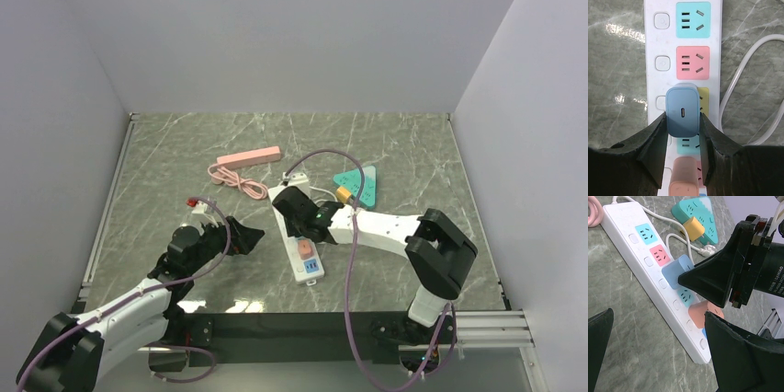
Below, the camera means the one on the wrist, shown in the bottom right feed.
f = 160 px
Q1. The yellow adapter at (693, 228): how far in front of the fingers, along the direction the hand points?
A1. 27.8 cm.

Q2. Please report the left/right offset of the teal triangular power strip at (698, 208) from the gripper.
A2. Right 8.6 cm.

Q3. How far forward until the jaws are level with the teal triangular power strip at (698, 208)?
A3. 34.5 cm.

